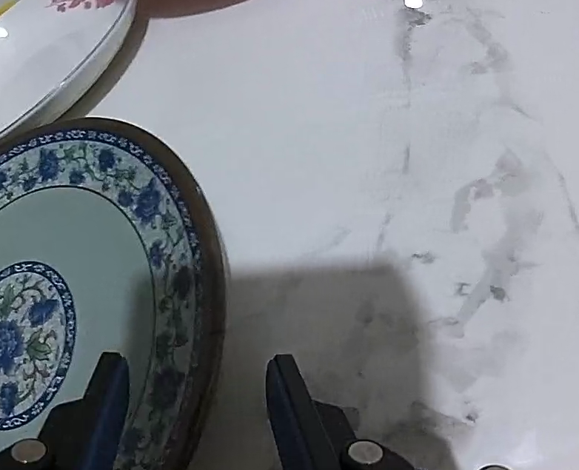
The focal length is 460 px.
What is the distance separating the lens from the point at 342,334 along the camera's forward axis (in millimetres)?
132

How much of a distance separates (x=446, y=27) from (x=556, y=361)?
141mm

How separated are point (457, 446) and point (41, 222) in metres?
0.18

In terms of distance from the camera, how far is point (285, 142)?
0.17 meters

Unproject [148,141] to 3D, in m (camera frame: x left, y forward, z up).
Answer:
(0.050, 0.157, 0.034)

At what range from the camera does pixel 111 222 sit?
0.534 feet

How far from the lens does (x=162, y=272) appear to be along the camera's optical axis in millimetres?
144

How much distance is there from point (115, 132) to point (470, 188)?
133 mm

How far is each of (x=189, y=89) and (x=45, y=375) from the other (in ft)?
0.46

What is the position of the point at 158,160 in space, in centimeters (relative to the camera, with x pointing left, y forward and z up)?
(4.5, 15.4, 2.7)

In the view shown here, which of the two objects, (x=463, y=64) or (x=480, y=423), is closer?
(x=480, y=423)

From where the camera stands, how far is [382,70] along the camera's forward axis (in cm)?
17.6

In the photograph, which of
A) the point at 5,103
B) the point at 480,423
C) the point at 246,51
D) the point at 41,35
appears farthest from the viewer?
the point at 41,35

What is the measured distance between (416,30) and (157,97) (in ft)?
0.41

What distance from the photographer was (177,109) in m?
0.20

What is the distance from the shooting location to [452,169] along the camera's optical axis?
0.15 m

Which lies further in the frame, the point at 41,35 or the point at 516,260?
the point at 41,35

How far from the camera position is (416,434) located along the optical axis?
0.11 meters

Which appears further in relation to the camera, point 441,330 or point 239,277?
point 239,277

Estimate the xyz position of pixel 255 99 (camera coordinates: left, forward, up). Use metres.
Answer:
(0.013, 0.186, 0.057)

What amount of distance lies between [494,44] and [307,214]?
11.2 centimetres

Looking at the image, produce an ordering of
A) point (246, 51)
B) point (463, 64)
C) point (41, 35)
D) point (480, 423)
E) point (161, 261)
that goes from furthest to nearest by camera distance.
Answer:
point (41, 35), point (246, 51), point (463, 64), point (161, 261), point (480, 423)

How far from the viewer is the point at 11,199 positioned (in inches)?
7.28
